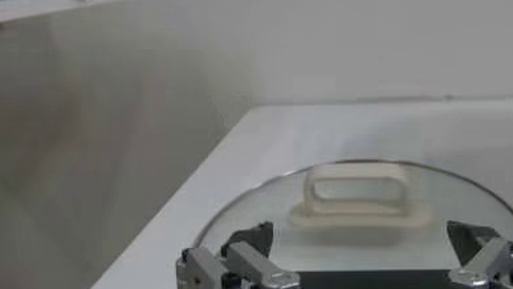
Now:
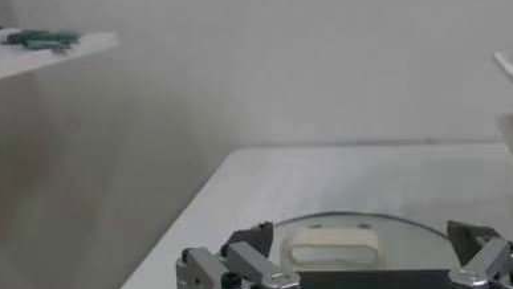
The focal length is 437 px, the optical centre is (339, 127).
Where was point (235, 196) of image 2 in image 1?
[253, 148]
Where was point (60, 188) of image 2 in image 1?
[80, 148]
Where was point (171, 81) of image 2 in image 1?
[188, 38]
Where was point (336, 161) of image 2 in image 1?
[354, 116]
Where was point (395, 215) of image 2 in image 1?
[416, 163]
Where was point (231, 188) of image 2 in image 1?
[249, 141]
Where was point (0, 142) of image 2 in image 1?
[21, 102]
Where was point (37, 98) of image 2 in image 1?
[56, 57]
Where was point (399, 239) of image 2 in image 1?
[421, 184]
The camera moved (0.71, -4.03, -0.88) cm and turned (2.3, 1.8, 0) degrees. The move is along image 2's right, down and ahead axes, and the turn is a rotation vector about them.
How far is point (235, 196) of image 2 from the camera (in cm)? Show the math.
Same point in image 1: (253, 148)
Lens distortion: small
Without the rotation = (253, 148) rotated by (-2.3, -1.8, 0) degrees = (238, 166)
Parallax in y = 166 − 196 = -30 px
Pixels from centre = 166 − 127 = 39 px
Depth = (focal length × move down − pixels from centre × move ahead) ÷ parallax = (437 × (-4.03) − 39 × (-0.88)) ÷ (-30) = (-1761.11 − (-34.32)) ÷ (-30) = -1726.79 ÷ (-30) = 57.6 cm
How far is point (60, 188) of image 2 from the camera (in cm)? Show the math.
Same point in image 1: (80, 148)
Lens distortion: small
Without the rotation = (80, 148) rotated by (-2.3, -1.8, 0) degrees = (60, 166)
Parallax in y = 166 − 188 = -22 px
Pixels from centre = 166 − 127 = 39 px
Depth = (focal length × move down − pixels from centre × move ahead) ÷ parallax = (437 × (-4.03) − 39 × (-0.88)) ÷ (-22) = (-1761.11 − (-34.32)) ÷ (-22) = -1726.79 ÷ (-22) = 78.5 cm
